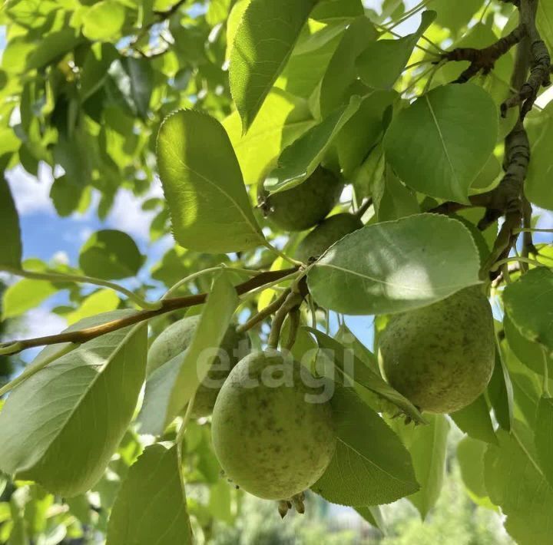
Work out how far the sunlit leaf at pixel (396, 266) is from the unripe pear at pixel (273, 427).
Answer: About 3.0 inches
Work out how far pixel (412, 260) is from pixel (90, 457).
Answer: About 5.4 inches
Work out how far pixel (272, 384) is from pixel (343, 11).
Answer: About 7.8 inches
